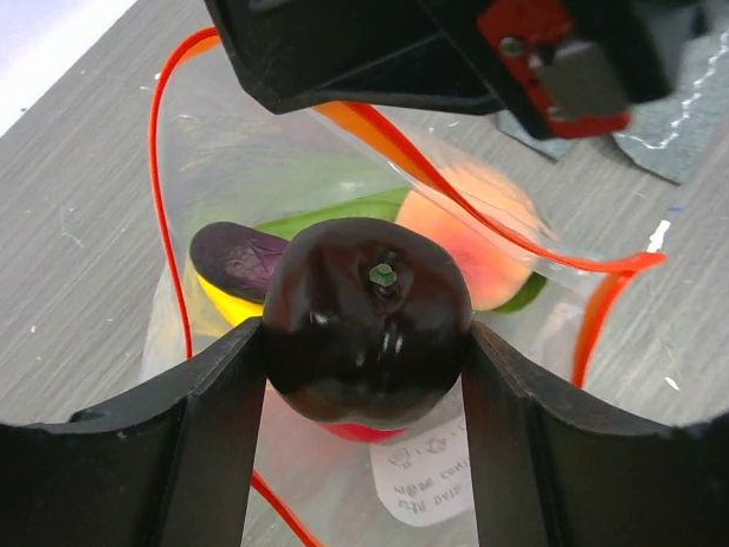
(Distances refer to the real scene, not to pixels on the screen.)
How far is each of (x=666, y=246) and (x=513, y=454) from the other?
0.28 m

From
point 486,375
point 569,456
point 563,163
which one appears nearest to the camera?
point 569,456

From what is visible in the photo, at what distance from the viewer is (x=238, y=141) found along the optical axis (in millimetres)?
409

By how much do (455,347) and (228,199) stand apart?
311 mm

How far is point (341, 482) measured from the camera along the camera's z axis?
0.30 m

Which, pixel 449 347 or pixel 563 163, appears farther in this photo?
pixel 563 163

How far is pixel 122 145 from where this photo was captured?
17.26 inches

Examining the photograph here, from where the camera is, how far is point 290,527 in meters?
0.30

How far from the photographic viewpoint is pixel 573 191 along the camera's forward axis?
0.33 m

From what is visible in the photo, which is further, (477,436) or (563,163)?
(563,163)

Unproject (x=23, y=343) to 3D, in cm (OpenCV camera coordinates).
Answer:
(-29.1, 6.0, 39.2)

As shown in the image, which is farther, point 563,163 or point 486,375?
point 563,163

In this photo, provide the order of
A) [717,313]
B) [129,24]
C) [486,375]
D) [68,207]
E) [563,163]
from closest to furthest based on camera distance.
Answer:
1. [486,375]
2. [717,313]
3. [563,163]
4. [68,207]
5. [129,24]

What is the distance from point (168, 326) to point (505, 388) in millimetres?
328

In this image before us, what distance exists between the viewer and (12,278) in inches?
16.44

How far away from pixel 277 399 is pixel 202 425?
0.810ft

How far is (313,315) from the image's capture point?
121 mm

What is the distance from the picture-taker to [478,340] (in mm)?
124

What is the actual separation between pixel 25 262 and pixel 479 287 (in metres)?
0.42

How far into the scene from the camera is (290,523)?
0.30 m

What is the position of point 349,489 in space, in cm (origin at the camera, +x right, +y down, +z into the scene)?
(-1.0, 13.9, 29.6)

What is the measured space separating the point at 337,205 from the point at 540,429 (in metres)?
0.28

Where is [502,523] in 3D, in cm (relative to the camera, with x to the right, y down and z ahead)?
(2.9, 5.2, 9.5)
